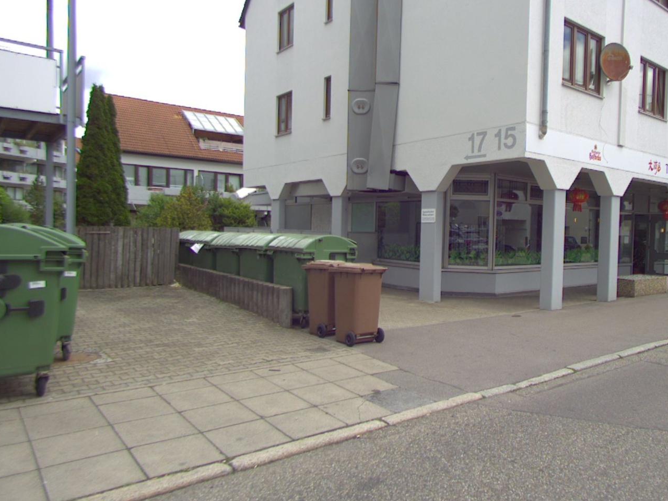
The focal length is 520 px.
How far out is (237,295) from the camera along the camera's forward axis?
9710 millimetres

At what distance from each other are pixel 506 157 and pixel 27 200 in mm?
26130

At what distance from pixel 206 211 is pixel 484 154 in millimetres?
23404

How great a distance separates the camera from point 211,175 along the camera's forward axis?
36535 mm

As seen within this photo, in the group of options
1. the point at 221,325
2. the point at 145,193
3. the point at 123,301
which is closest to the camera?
the point at 221,325

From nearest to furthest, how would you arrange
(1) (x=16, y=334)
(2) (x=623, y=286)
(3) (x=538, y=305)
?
1. (1) (x=16, y=334)
2. (3) (x=538, y=305)
3. (2) (x=623, y=286)

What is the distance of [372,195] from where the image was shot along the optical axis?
15.8m

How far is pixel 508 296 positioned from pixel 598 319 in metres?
3.17

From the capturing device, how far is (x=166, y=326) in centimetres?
788

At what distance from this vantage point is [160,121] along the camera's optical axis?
3744 cm

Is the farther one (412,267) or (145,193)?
(145,193)

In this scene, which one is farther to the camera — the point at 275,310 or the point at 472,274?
the point at 472,274

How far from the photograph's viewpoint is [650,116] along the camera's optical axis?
12125mm

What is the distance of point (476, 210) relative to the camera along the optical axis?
19.1m

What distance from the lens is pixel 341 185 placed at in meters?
14.7

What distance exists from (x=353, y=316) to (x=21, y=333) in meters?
3.69

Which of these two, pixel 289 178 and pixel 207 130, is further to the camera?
pixel 207 130

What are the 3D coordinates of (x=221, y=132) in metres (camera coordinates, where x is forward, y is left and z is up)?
(41.81, 8.76, 8.96)

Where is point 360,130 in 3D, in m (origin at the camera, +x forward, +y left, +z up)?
(13.46, -0.70, 3.00)

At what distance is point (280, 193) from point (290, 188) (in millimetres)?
374

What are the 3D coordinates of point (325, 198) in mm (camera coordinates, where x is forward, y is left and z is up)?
(18204, 262, 1760)

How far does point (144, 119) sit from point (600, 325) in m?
34.6

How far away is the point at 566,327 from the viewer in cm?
823
